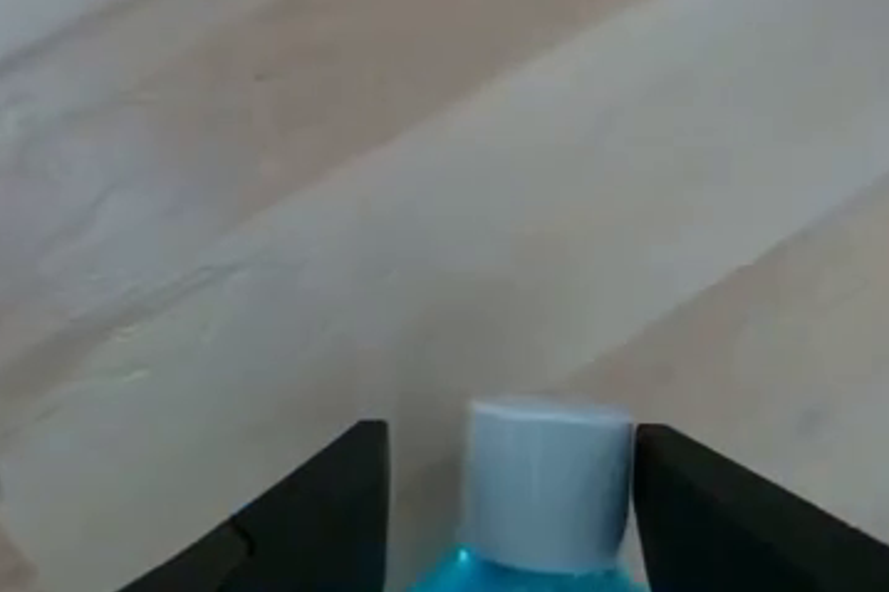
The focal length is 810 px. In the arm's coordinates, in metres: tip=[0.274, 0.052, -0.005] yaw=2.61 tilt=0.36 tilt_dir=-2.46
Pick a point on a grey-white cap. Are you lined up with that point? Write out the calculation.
Grey-white cap: pixel (548, 459)
Going straight down, the gripper lands at: (513, 453)
Offset right in the picture ~ 0.001 m
Offset up in the picture ~ 0.002 m
Picture right, in the arm's axes = (cos(yaw), sin(yaw)) = (cos(2.61), sin(2.61)) = (-0.862, 0.507)
Picture up, in the arm's axes = (-sin(yaw), cos(yaw)) = (-0.507, -0.862)
Move = offset right * picture right + offset up * picture up = 0.001 * (-0.862, 0.507) + 0.002 * (-0.507, -0.862) = (-0.002, -0.001) m
Goal = tip + move = (0.274, 0.052) + (-0.002, -0.001) = (0.272, 0.051) m
Length of the move = sqrt((-0.002)**2 + (-0.001)**2) = 0.002 m
Lined up (within 0.02 m)? 0.002 < 0.02, so yes
